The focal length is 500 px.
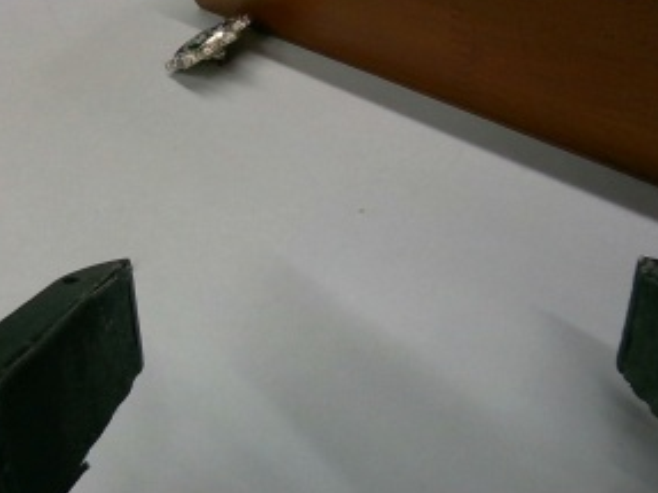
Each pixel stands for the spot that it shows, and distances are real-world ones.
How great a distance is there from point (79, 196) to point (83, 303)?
110mm

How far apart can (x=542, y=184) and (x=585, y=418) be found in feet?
0.199

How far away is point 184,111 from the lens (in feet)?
0.593

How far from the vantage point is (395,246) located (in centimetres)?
13.2

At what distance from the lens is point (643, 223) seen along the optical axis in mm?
121

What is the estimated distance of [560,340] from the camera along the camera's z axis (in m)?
0.110

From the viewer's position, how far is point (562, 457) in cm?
9.8

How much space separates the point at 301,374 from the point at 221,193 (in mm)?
65

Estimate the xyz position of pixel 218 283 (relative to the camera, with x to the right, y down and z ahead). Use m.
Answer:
(-0.030, 0.010, 0.137)

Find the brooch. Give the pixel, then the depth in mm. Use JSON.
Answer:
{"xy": [207, 42], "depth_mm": 176}

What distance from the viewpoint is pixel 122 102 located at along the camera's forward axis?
0.629 feet

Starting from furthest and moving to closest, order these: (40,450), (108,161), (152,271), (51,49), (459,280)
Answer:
1. (51,49)
2. (108,161)
3. (152,271)
4. (459,280)
5. (40,450)

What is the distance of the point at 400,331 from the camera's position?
0.119 metres

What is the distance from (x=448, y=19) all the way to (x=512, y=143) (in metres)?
0.039

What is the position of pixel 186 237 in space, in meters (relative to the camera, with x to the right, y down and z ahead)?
(-0.042, -0.003, 0.148)

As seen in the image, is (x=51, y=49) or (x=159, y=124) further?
(x=51, y=49)

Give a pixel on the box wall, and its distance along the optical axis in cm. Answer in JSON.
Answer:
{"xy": [555, 69], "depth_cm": 11.9}

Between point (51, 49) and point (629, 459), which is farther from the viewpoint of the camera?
point (51, 49)

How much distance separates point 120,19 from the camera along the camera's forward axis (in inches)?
8.94
